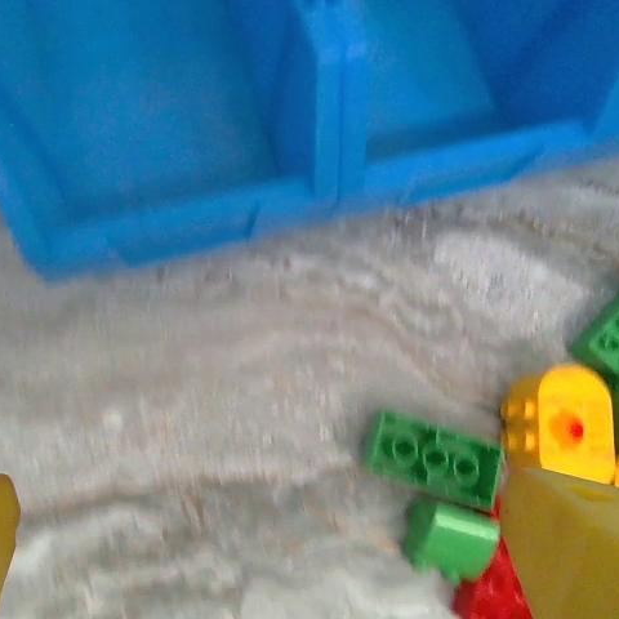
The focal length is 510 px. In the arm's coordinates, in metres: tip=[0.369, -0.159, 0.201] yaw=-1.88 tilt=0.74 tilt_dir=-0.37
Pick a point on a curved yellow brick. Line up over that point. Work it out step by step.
Curved yellow brick: at (556, 413)
Going straight down, the gripper lands at: (237, 476)
Offset right in the picture ≈ 0.159 m
Offset up in the picture ≈ 0.031 m
Picture right, in the arm's axes = (cos(yaw), sin(yaw)) = (cos(-1.88), sin(-1.88)) = (-0.304, -0.953)
Picture up, in the arm's axes = (-sin(yaw), cos(yaw)) = (0.953, -0.304)
Move = offset right × picture right + offset up × picture up = 0.159 × (-0.304, -0.953) + 0.031 × (0.953, -0.304) = (-0.019, -0.161) m
New position = tip + move = (0.369, -0.159) + (-0.019, -0.161) = (0.350, -0.320) m
Distance to move = √((-0.019)² + (-0.161)²) = 0.162 m
Lined up already (within 0.02 m)? 0.162 ≥ 0.02, so no
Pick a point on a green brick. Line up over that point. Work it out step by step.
Green brick: at (450, 464)
Going straight down, the gripper lands at: (237, 476)
Offset right in the picture ≈ 0.107 m
Offset up in the picture ≈ 0.006 m
Picture right, in the arm's axes = (cos(yaw), sin(yaw)) = (cos(-1.88), sin(-1.88)) = (-0.304, -0.953)
Picture up, in the arm's axes = (-sin(yaw), cos(yaw)) = (0.953, -0.304)
Move = offset right × picture right + offset up × picture up = 0.107 × (-0.304, -0.953) + 0.006 × (0.953, -0.304) = (-0.027, -0.104) m
New position = tip + move = (0.369, -0.159) + (-0.027, -0.104) = (0.342, -0.263) m
Distance to move = √((-0.027)² + (-0.104)²) = 0.107 m
Lined up already (within 0.02 m)? 0.107 ≥ 0.02, so no
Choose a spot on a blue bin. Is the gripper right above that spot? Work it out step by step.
Blue bin: at (137, 132)
Going straight down, the gripper lands at: (237, 476)
Offset right in the picture ≈ -0.063 m
Offset up in the picture ≈ 0.201 m
Picture right, in the arm's axes = (cos(yaw), sin(yaw)) = (cos(-1.88), sin(-1.88)) = (-0.304, -0.953)
Picture up, in the arm's axes = (-sin(yaw), cos(yaw)) = (0.953, -0.304)
Move = offset right × picture right + offset up × picture up = -0.063 × (-0.304, -0.953) + 0.201 × (0.953, -0.304) = (0.211, -0.001) m
New position = tip + move = (0.369, -0.159) + (0.211, -0.001) = (0.580, -0.160) m
Distance to move = √(0.211² + (-0.001)²) = 0.211 m
Lined up (within 0.02 m)? 0.211 ≥ 0.02, so no
